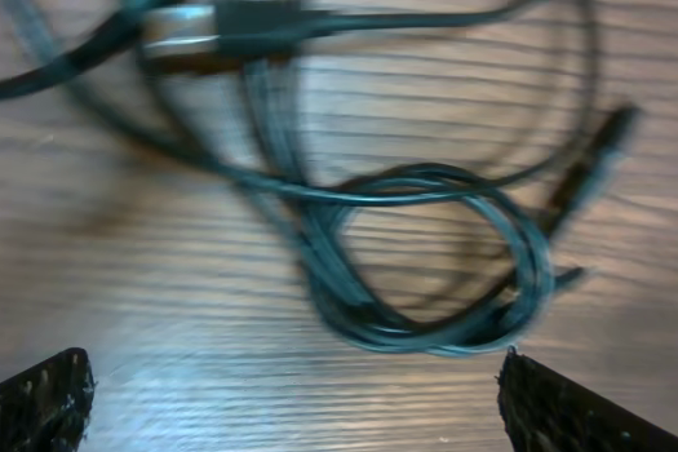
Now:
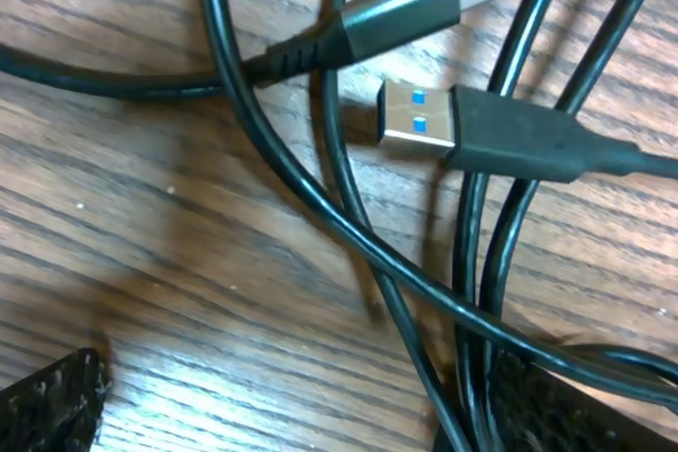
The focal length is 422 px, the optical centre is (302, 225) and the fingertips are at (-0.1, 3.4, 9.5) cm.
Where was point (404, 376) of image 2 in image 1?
[266, 234]
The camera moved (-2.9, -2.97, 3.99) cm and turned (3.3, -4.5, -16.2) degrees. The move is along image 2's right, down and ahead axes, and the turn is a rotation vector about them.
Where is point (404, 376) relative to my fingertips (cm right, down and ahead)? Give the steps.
Match in image 1: (266, 234)
Lens distortion: small
With the camera's turn undone = (266, 234) rotated by (-3.3, 4.5, 16.2) degrees = (294, 252)
Parallax in y = 252 - 376 = -124 px
Pixels from centre = 252 - 225 = 27 px
Depth = (focal length * move down - pixels from centre * move ahead) / parallax = (422 * (-2.97) - 27 * 3.99) / (-124) = (-1253.34 - 107.73) / (-124) = -1361.07 / (-124) = 11.0 cm
Right of the camera = (x - centre x) * depth / focal length = (404 - 302) * 11.0 / 422 = 2.7 cm
Down from the camera = (y - centre y) * depth / focal length = (376 - 225) * 11.0 / 422 = 3.9 cm
Offset = (right, down, depth) - fingertips = (2.7, 3.9, 11.0) - (-0.1, 3.4, 9.5) = (2.8, 0.5, 1.5) cm
If I closed now, would that point be between the fingertips? maybe
